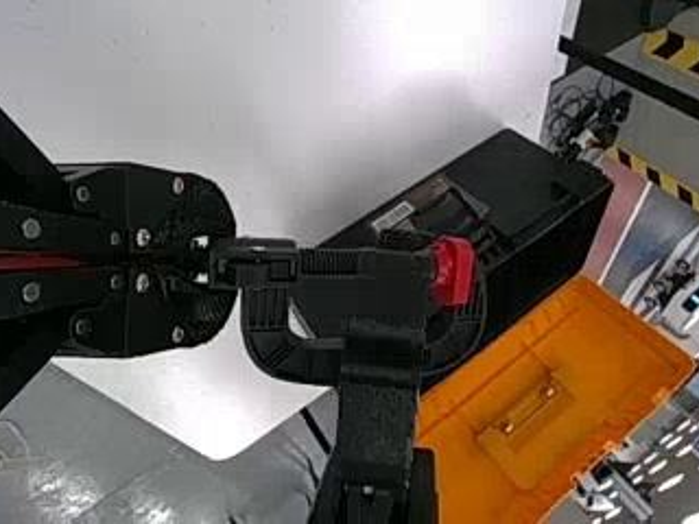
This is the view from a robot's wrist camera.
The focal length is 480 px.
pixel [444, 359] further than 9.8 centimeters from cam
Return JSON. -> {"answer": true}
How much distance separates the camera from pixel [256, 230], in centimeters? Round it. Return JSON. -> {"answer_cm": 44}
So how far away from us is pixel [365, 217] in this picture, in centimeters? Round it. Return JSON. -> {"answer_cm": 52}
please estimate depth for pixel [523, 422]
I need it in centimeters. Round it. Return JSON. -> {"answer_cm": 56}
